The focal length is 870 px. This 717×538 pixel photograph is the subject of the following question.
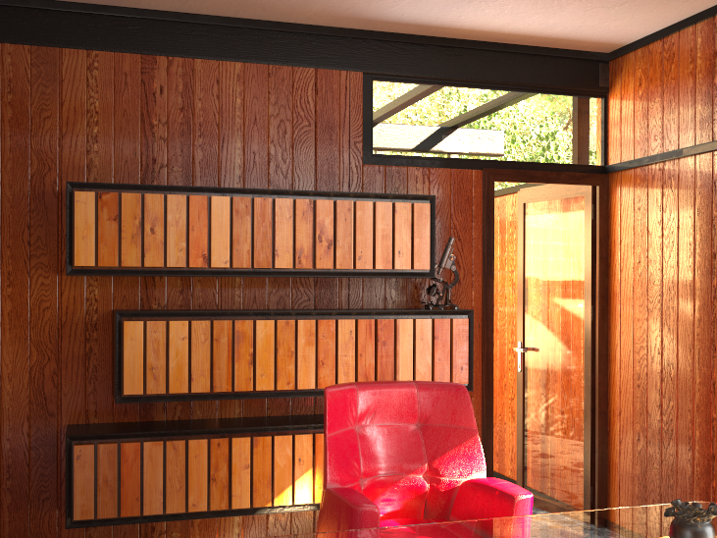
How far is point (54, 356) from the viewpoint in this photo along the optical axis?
3.88m

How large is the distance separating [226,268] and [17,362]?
1013mm

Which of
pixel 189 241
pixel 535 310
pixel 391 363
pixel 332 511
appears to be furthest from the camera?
pixel 535 310

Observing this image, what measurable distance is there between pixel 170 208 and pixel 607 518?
2.18m

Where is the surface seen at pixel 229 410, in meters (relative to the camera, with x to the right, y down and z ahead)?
(-0.61, 0.67, 4.10)

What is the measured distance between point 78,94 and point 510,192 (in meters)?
2.94

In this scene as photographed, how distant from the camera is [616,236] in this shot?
4656 mm

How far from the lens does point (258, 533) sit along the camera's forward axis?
4.13 meters

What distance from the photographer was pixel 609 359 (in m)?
4.70

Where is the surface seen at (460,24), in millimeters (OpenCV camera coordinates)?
(491, -1178, 4217)

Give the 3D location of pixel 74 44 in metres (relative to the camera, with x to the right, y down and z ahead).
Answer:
(-1.28, -1.00, 3.92)

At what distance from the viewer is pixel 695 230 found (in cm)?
405

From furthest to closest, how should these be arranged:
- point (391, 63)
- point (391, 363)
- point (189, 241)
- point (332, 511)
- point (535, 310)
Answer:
point (535, 310) > point (391, 63) > point (391, 363) > point (189, 241) > point (332, 511)

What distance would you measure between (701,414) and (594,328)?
91 centimetres

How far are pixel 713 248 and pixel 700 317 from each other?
0.32 meters

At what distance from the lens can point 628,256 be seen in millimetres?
4552

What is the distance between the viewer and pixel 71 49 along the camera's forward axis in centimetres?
392

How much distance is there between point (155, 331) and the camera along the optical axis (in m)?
3.70

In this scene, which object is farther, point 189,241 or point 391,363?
point 391,363

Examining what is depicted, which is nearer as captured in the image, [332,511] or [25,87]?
[332,511]

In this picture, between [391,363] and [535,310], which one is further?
[535,310]

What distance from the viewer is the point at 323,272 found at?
13.0 feet

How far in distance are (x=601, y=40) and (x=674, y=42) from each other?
39cm
